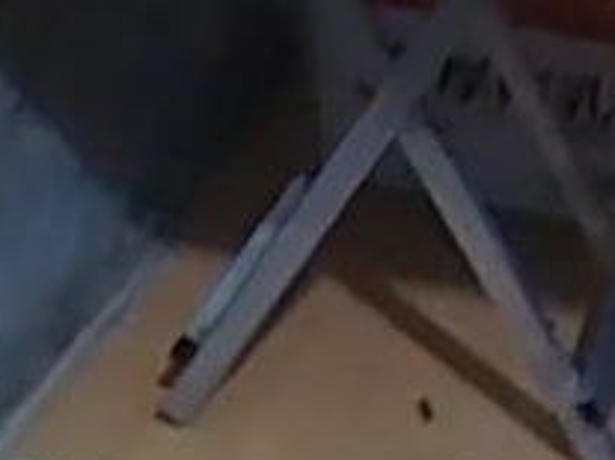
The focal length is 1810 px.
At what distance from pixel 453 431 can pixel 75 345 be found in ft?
1.114

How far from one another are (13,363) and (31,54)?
246 mm

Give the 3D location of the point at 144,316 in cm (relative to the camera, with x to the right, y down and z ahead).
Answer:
(-15.0, 8.0, 171.0)

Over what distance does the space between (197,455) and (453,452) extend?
21.6 cm

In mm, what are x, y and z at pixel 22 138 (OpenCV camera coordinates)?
(-224, -72, 1481)

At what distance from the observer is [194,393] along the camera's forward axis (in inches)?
59.78

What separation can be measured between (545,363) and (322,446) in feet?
0.787

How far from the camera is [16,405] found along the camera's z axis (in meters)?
1.498

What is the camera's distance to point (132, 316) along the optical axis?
5.558 feet

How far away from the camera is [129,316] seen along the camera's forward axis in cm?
168.6

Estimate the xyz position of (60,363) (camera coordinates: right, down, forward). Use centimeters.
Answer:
(-20.6, 11.3, 155.4)

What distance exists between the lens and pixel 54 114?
60.10 inches

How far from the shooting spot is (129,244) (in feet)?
5.518

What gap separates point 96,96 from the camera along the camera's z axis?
1548 millimetres

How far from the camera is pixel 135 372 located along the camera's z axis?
5.337 feet

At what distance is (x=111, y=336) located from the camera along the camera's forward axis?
1.653 meters

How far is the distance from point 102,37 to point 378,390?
14.33 inches
